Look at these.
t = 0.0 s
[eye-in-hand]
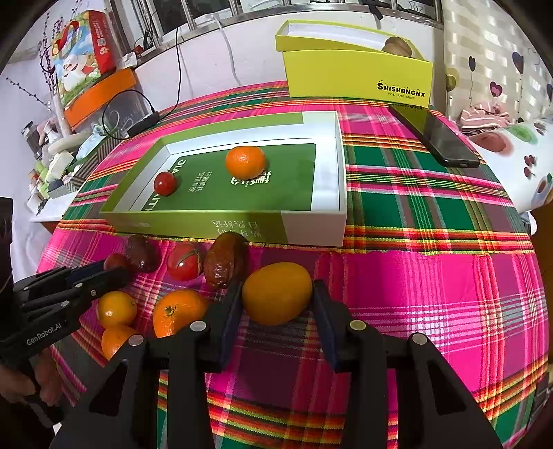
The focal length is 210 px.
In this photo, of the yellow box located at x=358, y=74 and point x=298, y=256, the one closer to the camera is point x=298, y=256.
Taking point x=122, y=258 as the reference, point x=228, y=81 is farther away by 35.9 centimetres.
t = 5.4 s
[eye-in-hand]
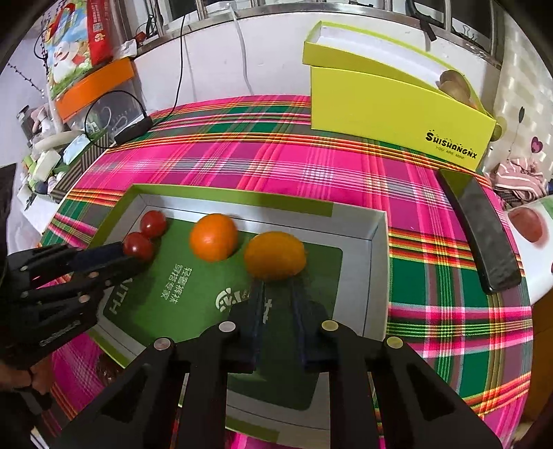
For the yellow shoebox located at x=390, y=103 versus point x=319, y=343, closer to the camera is point x=319, y=343.
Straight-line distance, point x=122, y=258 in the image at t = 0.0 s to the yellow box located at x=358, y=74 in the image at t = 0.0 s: 42.3 centimetres.
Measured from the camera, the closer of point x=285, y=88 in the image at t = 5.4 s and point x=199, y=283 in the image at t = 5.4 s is point x=199, y=283 in the image at t = 5.4 s.
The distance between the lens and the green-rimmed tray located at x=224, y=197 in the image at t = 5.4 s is 16.8 centimetres.
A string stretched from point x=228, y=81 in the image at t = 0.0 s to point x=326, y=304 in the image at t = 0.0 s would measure 66.3 centimetres.
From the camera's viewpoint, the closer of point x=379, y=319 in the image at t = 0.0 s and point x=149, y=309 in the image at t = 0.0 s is point x=379, y=319 in the image at t = 0.0 s.
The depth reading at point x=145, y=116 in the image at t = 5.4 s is 36.7 centimetres.
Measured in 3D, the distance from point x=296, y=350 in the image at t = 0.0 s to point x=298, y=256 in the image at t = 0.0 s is 6.3 centimetres.
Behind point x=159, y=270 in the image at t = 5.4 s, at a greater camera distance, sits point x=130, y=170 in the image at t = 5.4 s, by 11.4 centimetres.
